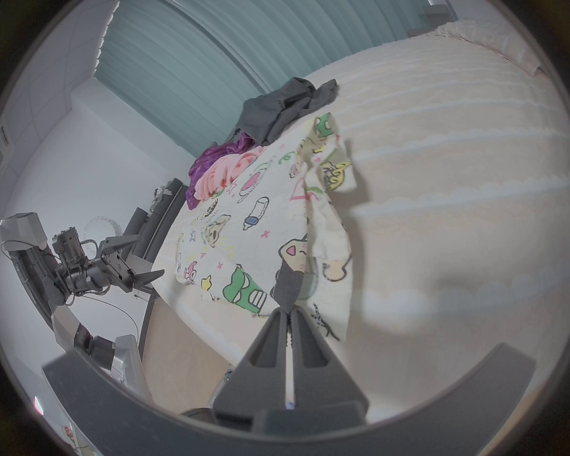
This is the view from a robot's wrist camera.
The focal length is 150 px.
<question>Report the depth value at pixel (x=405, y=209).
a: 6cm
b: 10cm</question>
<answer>b: 10cm</answer>
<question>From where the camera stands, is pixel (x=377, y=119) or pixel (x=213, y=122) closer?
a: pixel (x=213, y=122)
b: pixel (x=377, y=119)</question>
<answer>b: pixel (x=377, y=119)</answer>
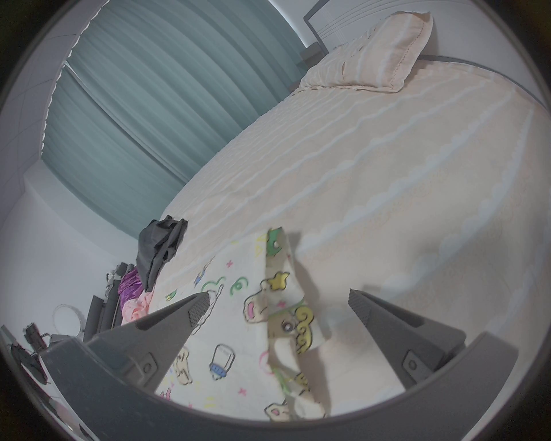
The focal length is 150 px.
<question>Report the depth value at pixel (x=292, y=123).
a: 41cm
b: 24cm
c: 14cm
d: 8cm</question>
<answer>a: 41cm</answer>
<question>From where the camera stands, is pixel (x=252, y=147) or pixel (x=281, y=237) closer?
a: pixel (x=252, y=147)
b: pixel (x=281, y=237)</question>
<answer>b: pixel (x=281, y=237)</answer>
